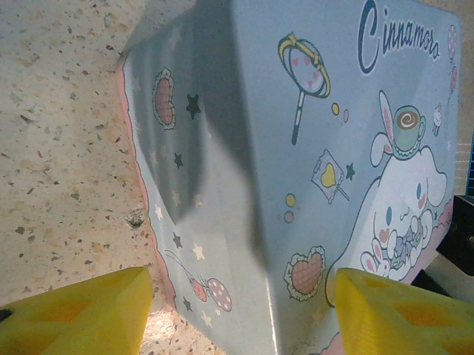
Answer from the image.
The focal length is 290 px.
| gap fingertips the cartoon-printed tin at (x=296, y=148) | 1.9 inches. |
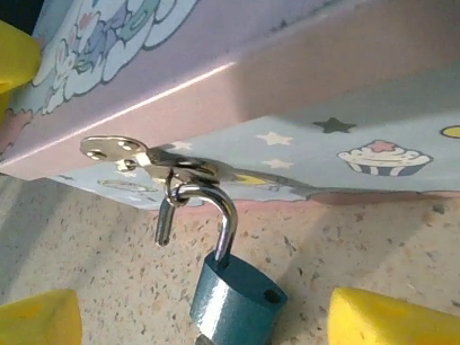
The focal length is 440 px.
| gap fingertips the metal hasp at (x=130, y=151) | 1.5 inches. |
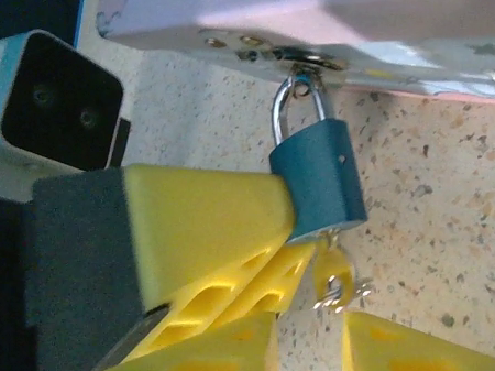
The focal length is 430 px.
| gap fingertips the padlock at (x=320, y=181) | 1.3 inches. |
